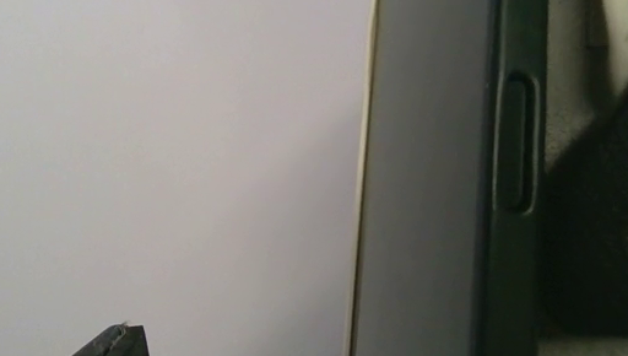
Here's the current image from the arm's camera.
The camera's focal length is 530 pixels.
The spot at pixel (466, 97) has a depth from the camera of 71 millimeters.
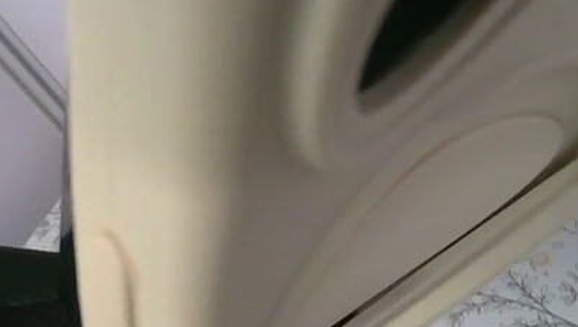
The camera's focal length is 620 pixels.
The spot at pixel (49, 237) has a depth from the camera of 647 millimeters.
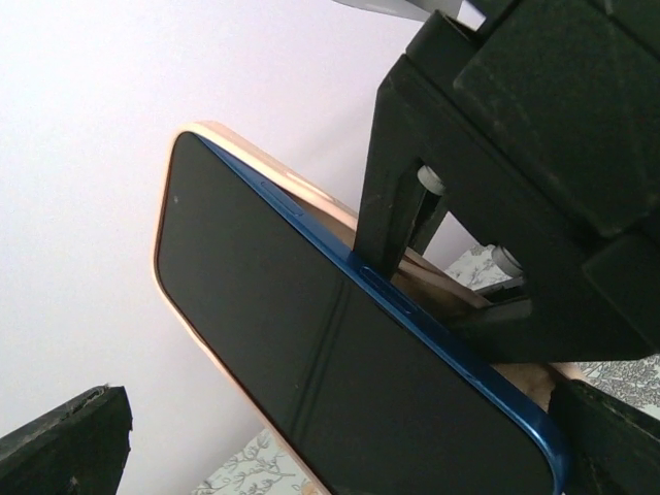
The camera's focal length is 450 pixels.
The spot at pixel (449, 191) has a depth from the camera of 82 millimeters.
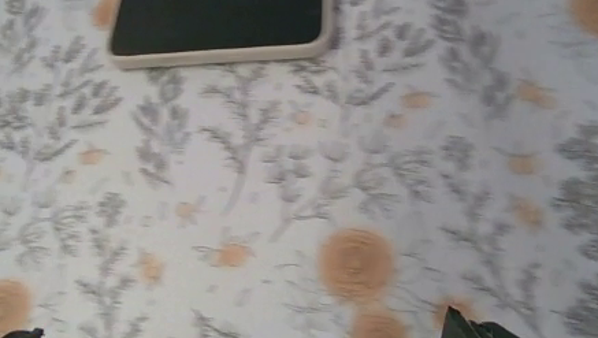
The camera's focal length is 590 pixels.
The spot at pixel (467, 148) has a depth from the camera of 337 millimeters.
